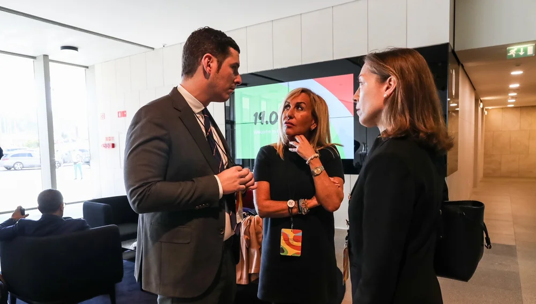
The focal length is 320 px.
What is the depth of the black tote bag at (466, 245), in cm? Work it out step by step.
Endpoints: (463, 200), (463, 281)
True size ≈ 27.7 cm
Size in the image = 281 - 200 = 81 px
Distance from the camera = focal length × true size / size in the image = 320 × 27.7 / 81 = 109.4 cm
